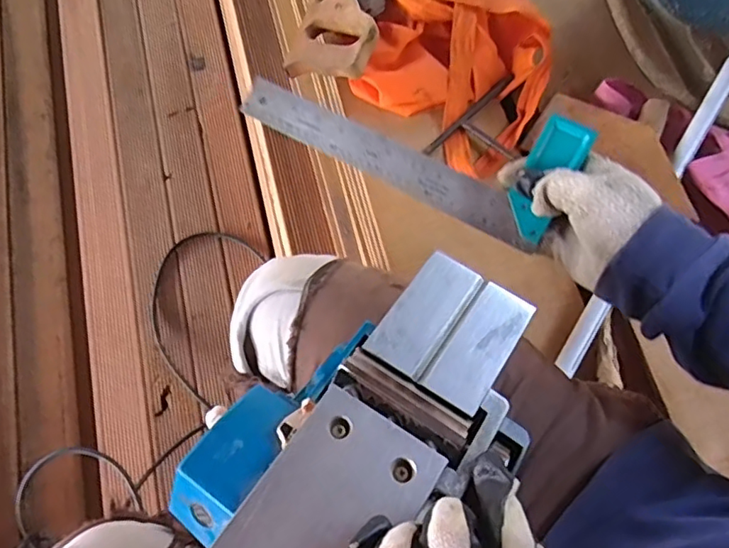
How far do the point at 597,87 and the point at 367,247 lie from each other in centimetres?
33.1

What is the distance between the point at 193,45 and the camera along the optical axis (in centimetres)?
105.0

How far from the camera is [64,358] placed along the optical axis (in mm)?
842

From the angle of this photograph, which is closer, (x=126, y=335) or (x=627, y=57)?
(x=627, y=57)

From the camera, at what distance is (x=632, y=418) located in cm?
41.5

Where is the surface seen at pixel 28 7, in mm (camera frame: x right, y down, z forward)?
(-641, -508, 1084)

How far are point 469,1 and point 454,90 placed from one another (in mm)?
108

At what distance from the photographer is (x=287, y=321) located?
1.409 ft

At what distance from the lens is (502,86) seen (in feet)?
2.222

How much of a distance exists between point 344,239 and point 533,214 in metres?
0.307

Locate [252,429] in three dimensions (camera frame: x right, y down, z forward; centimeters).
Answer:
(-6.2, 8.7, 31.6)

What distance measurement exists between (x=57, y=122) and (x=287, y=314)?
2.580 ft

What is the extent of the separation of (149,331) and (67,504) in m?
0.251

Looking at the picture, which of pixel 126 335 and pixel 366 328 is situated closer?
pixel 366 328

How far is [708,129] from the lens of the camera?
62.1 cm

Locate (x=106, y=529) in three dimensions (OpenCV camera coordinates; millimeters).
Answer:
(-173, 171, 381)

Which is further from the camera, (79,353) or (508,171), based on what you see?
(79,353)

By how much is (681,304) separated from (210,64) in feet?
2.973

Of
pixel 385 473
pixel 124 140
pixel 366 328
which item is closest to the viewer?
pixel 385 473

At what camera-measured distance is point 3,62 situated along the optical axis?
40.56 inches

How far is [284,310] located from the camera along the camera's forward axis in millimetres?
432

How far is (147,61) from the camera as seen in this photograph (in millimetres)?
1031

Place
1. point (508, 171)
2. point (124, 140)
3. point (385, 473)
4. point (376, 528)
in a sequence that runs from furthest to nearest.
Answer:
point (124, 140), point (508, 171), point (385, 473), point (376, 528)
